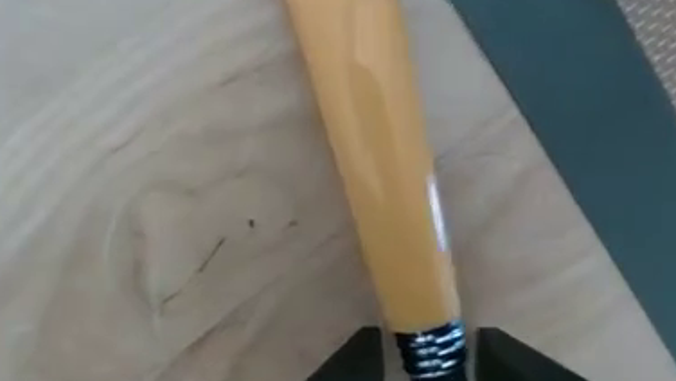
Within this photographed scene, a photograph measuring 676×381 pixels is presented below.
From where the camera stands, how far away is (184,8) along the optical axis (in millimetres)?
86

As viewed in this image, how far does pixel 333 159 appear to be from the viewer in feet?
0.300

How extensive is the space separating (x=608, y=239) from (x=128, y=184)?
0.079 meters

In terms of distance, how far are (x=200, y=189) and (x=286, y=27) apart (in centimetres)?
2.7

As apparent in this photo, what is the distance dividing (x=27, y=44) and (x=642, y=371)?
0.115 m

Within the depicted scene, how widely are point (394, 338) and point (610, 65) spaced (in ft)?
0.185

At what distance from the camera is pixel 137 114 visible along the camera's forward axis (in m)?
0.090

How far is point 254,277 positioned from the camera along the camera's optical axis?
9.4cm

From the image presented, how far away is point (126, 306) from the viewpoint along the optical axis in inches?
3.77

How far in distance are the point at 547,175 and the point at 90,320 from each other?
0.078 metres

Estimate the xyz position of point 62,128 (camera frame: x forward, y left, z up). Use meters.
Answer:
(0.090, 0.041, 0.009)

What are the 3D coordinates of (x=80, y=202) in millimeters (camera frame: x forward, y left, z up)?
(92, 40, -2)

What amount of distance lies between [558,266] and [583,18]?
40mm

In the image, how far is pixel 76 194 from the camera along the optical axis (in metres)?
0.092

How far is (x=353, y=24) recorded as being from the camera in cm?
8.4

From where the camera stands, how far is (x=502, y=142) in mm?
92

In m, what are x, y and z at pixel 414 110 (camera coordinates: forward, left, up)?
(0.087, -0.011, 0.012)

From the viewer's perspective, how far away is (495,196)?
0.094 meters
